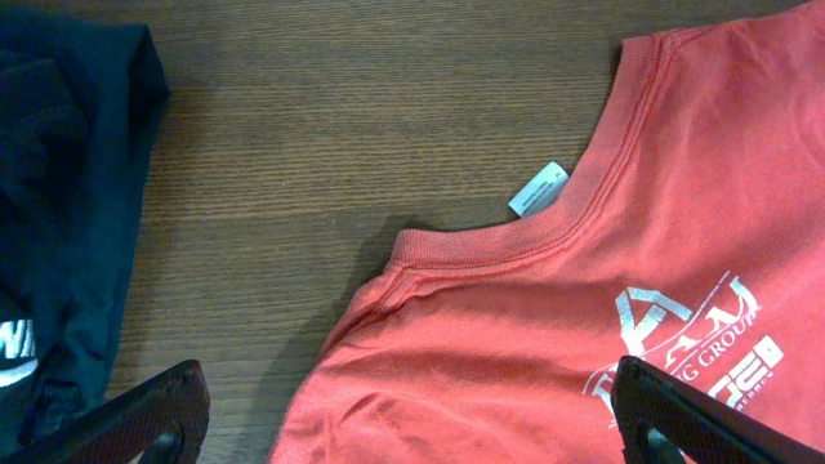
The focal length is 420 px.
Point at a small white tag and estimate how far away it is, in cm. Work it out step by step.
Location: (539, 192)
Opposite edges: (518, 215), (562, 170)
Span in the image = sqrt((562 - 518)^2 + (215 - 170)^2) = 63 px
Real span ≈ 3.3 cm
Depth = focal length * real span / span in the image = 420 * 3.3 / 63 = 22.0 cm
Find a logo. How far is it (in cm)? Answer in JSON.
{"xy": [21, 339], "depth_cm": 16.1}
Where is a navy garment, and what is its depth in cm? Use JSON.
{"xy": [84, 90], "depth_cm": 15.9}
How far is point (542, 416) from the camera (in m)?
0.209
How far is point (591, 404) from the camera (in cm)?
20.9
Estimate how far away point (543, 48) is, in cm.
22.1
